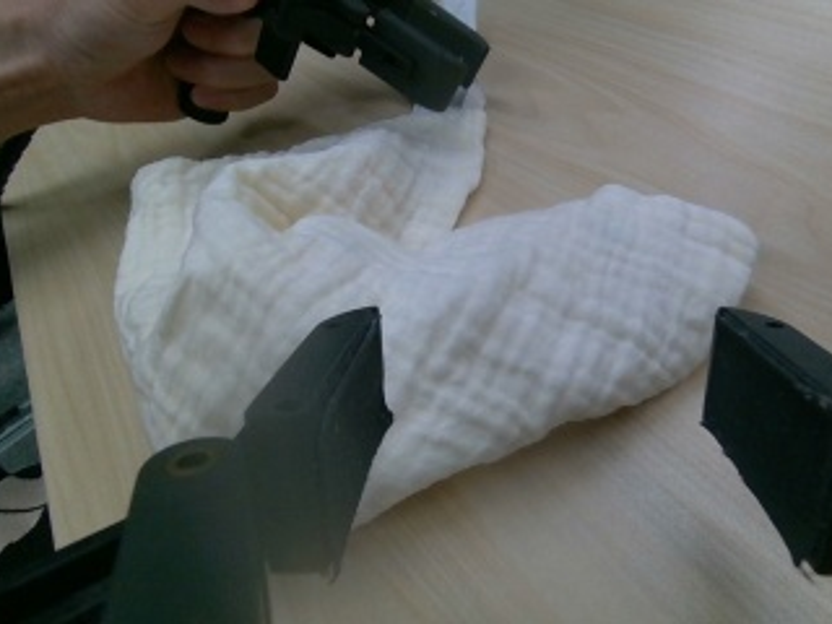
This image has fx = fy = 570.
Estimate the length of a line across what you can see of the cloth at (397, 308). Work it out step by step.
True span ~ 17.6 cm
Edge pixels: (135, 374), (740, 223)
Span in the image = sqrt((740 - 135)**2 + (374 - 223)**2) = 624 px
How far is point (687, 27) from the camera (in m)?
0.27
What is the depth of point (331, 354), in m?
0.08
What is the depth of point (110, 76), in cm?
25.6
